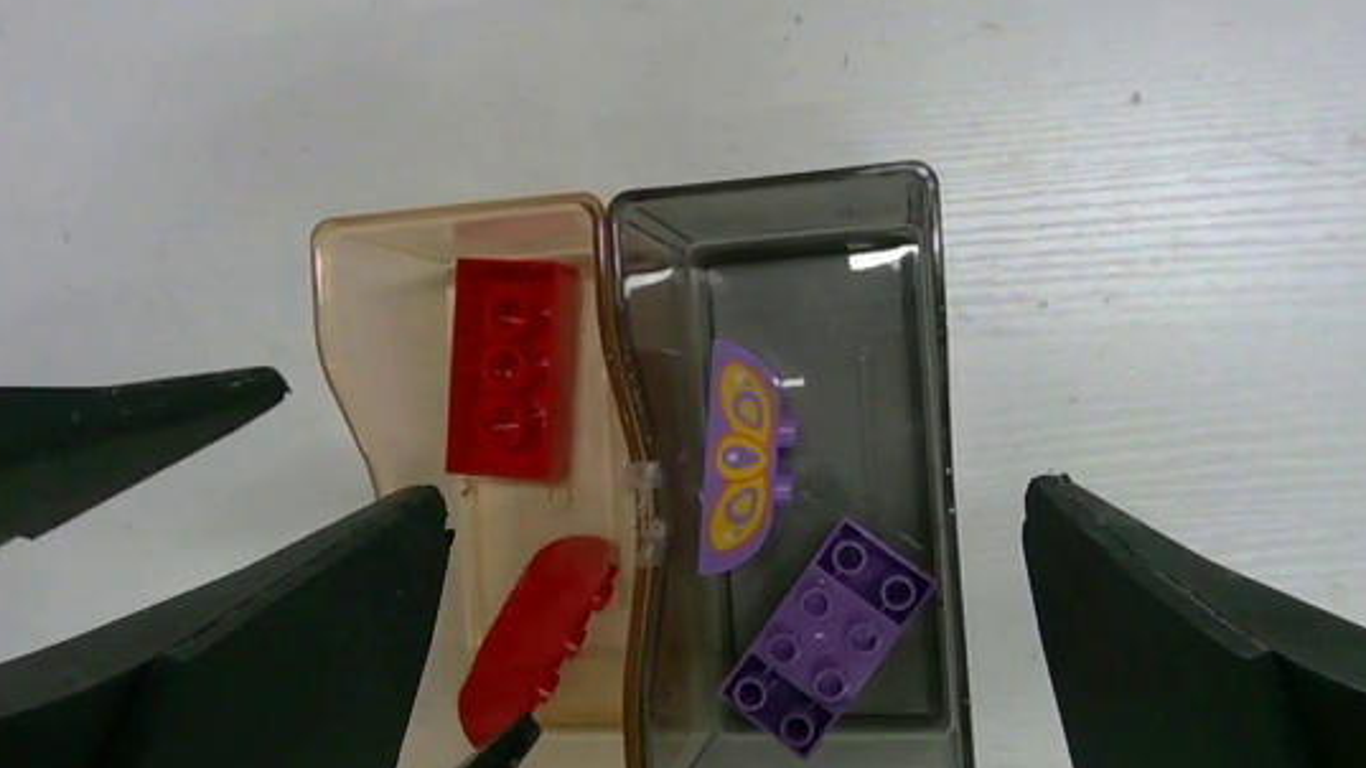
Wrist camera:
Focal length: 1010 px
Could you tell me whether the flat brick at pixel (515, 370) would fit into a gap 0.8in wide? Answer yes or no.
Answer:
No.
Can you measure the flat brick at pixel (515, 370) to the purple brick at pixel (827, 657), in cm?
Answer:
About 12.1cm apart.
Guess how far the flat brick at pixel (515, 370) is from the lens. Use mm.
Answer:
I'd estimate 294mm.
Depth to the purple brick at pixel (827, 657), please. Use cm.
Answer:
Close to 27.6cm.
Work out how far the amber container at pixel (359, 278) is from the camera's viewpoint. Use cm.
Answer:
Its depth is about 26.8cm.
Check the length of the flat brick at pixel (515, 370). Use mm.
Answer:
I'd say 64mm.
